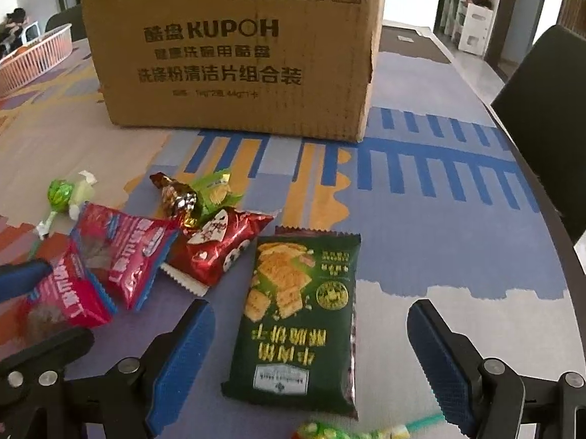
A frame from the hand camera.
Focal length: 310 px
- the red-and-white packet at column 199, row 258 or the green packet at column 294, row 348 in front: The green packet.
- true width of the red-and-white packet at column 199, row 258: 25 mm.
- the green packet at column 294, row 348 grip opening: 47 mm.
